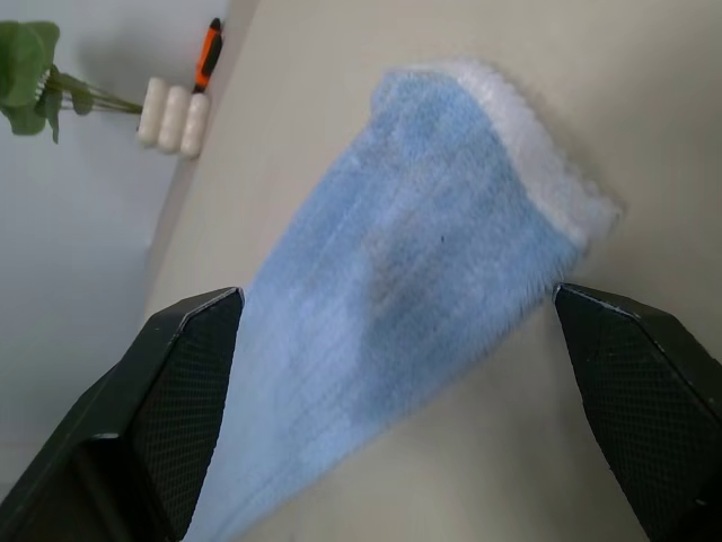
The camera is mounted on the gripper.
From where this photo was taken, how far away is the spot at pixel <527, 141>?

About 109 mm.

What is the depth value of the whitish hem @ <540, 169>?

About 105 mm.

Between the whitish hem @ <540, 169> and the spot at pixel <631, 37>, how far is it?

About 33 mm.

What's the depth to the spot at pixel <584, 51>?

About 104 mm.

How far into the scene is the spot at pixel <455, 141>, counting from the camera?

About 128 mm.

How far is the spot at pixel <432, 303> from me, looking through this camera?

About 128 mm.

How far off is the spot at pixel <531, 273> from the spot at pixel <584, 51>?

About 55 mm.

